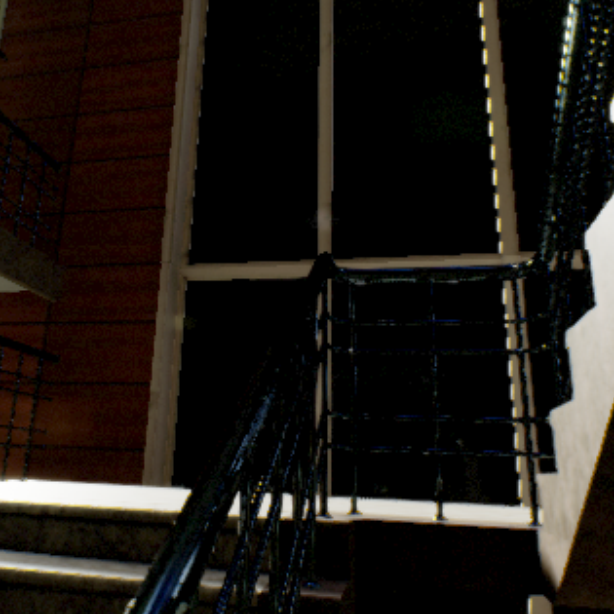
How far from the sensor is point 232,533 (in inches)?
83.8

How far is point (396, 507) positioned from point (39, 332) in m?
3.35

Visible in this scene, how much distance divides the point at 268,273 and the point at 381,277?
2517 millimetres

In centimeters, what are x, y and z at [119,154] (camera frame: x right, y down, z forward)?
(-170, -137, 539)

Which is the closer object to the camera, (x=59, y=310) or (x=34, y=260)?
(x=34, y=260)

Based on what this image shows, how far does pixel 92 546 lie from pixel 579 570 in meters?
1.55

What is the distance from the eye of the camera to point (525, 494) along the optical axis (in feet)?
14.4

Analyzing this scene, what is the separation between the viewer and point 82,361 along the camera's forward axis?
4932mm

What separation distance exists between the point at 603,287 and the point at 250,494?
2.84 feet

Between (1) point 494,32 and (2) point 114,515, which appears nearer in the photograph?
(2) point 114,515

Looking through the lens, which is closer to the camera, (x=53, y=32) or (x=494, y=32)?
(x=494, y=32)

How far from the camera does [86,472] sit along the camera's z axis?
15.4 ft

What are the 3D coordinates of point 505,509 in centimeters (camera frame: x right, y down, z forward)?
(107, 111, 365)

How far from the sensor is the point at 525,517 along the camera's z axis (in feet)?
9.54

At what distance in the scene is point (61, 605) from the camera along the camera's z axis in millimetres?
1860

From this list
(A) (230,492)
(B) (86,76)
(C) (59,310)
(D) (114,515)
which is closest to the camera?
(A) (230,492)

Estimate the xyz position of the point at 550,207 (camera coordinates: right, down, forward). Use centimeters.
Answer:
(82, -35, 223)

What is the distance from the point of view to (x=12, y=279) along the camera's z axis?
178 inches

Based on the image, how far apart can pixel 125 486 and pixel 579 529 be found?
3.43m

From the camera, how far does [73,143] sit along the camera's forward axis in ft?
18.0

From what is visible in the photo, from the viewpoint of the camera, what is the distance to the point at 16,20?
5983 mm

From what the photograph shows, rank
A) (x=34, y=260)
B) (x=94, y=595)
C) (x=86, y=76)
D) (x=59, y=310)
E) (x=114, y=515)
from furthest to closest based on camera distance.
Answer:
(x=86, y=76) > (x=59, y=310) > (x=34, y=260) > (x=114, y=515) > (x=94, y=595)

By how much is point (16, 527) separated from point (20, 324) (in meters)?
3.25
